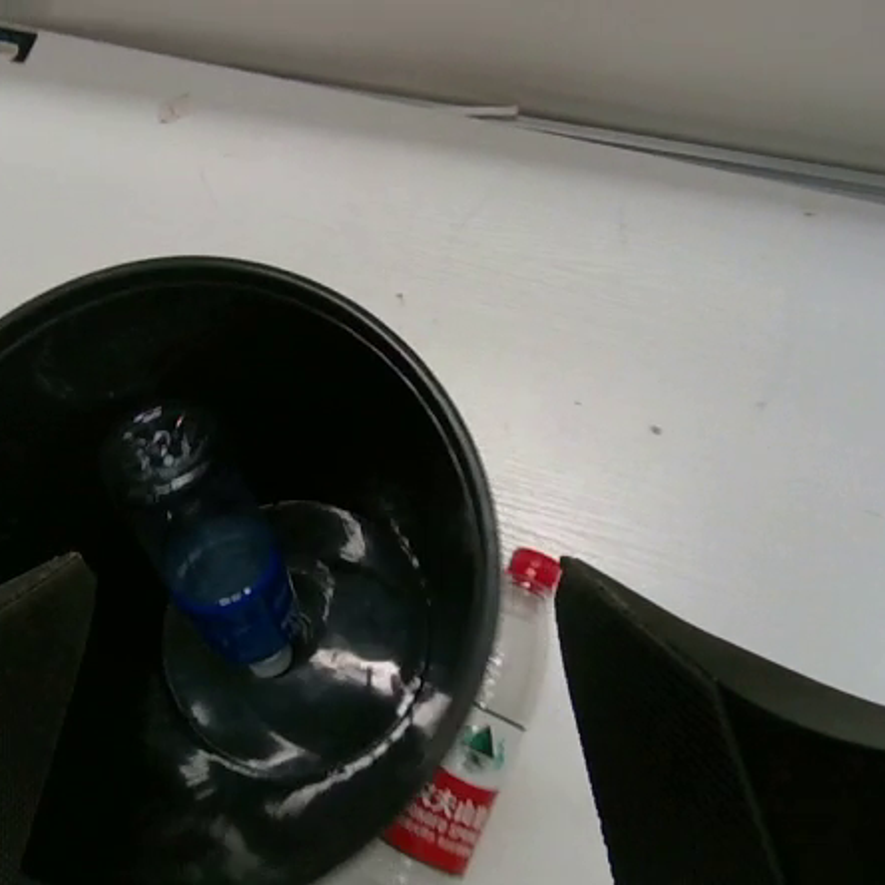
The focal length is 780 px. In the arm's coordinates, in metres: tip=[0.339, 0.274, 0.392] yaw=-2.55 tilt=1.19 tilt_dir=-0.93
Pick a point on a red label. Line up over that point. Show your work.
Red label: pixel (439, 828)
Spot straight below the gripper: (414, 685)
Gap right in the image: about 0.015 m
Gap up in the image: about -0.079 m
Image right, in the arm's axes = (cos(yaw), sin(yaw)) = (cos(-2.55), sin(-2.55)) = (-0.830, -0.558)
Image up, in the arm's axes = (-sin(yaw), cos(yaw)) = (0.558, -0.830)
Move = gap right * image right + gap up * image up = 0.015 * (-0.830, -0.558) + (-0.079) * (0.558, -0.830) = (-0.057, 0.057) m
Goal = tip + move = (0.339, 0.274) + (-0.057, 0.057) = (0.282, 0.331) m
Distance to move = sqrt((-0.057)^2 + 0.057^2) = 0.081 m
Lined up already (within 0.02 m)? 0.081 >= 0.02, so no
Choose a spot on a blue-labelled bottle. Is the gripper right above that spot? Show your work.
Blue-labelled bottle: pixel (190, 509)
Spot straight below the gripper: (414, 685)
Gap right in the image: about -0.099 m
Gap up in the image: about 0.074 m
Image right, in the arm's axes = (cos(yaw), sin(yaw)) = (cos(-2.55), sin(-2.55)) = (-0.830, -0.558)
Image up, in the arm's axes = (-sin(yaw), cos(yaw)) = (0.558, -0.830)
Move = gap right * image right + gap up * image up = -0.099 * (-0.830, -0.558) + 0.074 * (0.558, -0.830) = (0.123, -0.006) m
Goal = tip + move = (0.339, 0.274) + (0.123, -0.006) = (0.462, 0.268) m
Distance to move = sqrt(0.123^2 + (-0.006)^2) = 0.123 m
Lined up (within 0.02 m)? 0.123 >= 0.02, so no
